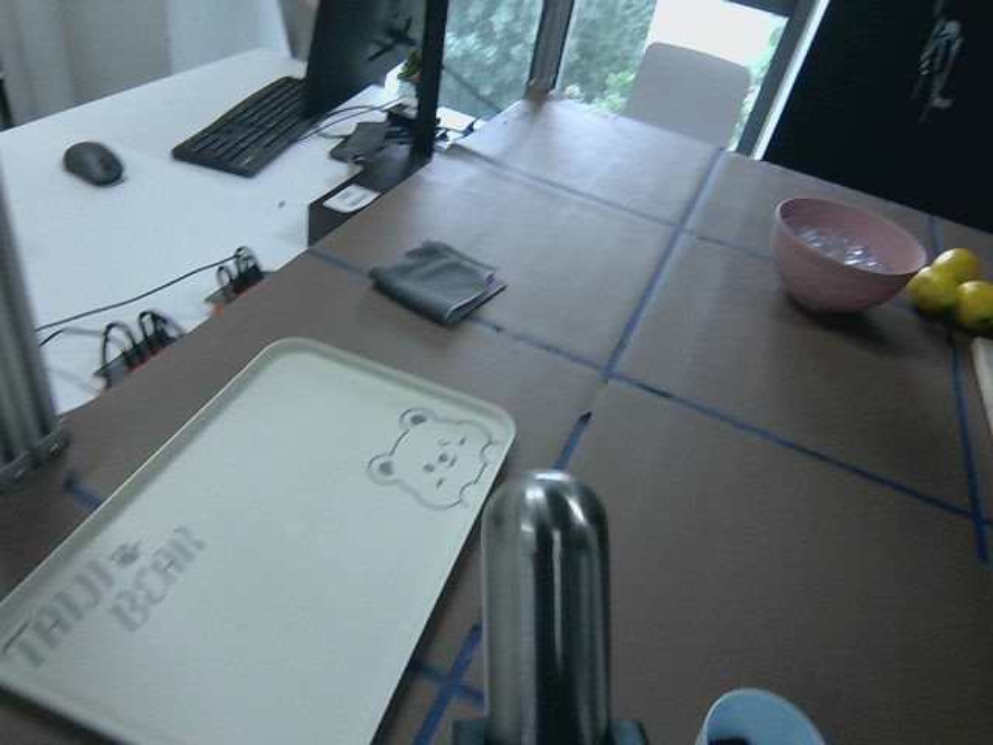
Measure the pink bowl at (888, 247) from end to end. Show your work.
True size ≈ 16.0 cm
Endpoints: (772, 247), (919, 268)
Apparent size = √((919 − 772)² + (268 − 247)²) = 148 px
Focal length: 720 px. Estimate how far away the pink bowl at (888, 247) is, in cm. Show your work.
Depth = focal length × true size / apparent size = 720 × 16.0 / 148 = 77.8 cm
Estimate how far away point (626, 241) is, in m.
0.897
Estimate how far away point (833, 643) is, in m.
0.534
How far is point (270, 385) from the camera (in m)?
0.624
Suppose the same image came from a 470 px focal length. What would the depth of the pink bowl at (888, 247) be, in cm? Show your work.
Depth = focal length × true size / apparent size = 470 × 16.0 / 148 = 50.8 cm
